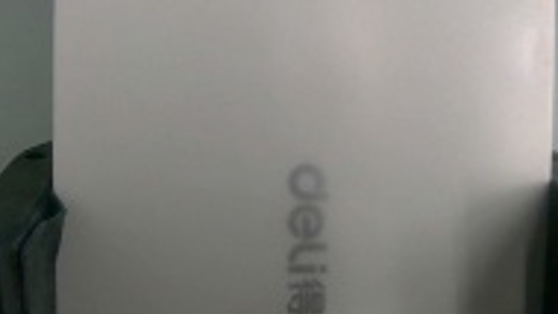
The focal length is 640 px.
distance camera the point at [544, 98]
Report lengths in meters. Leave out the unit. Answer: 0.081
distance camera the point at [42, 42]
Report lengths in meters. Leave out the unit. Answer: 0.104
distance camera the point at [239, 66]
Report lengths in meters. Leave out the unit. Answer: 0.077
distance camera the point at [136, 265]
Report lengths in meters. Leave out the unit. Answer: 0.079
